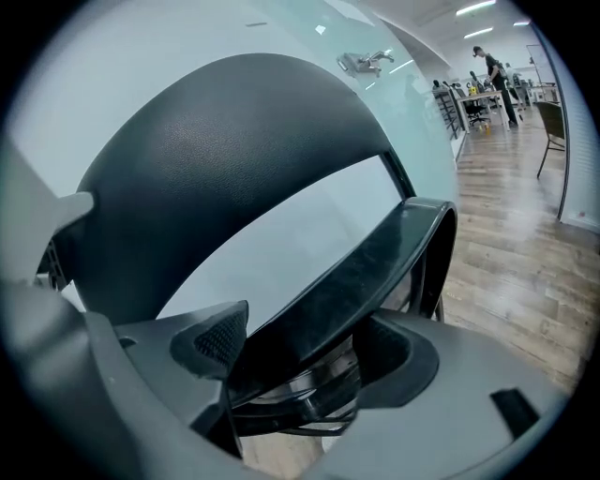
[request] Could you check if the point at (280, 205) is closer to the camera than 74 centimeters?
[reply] Yep.
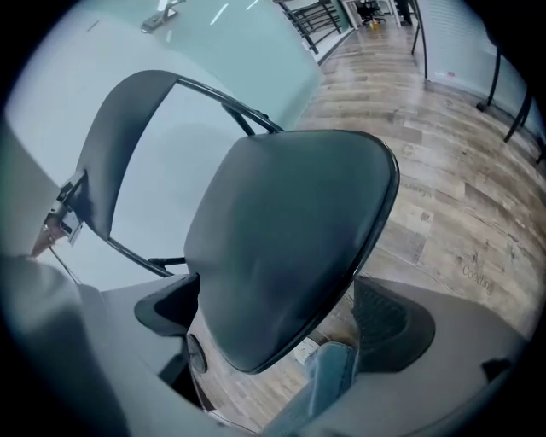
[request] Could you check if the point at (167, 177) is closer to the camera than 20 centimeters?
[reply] Nope.
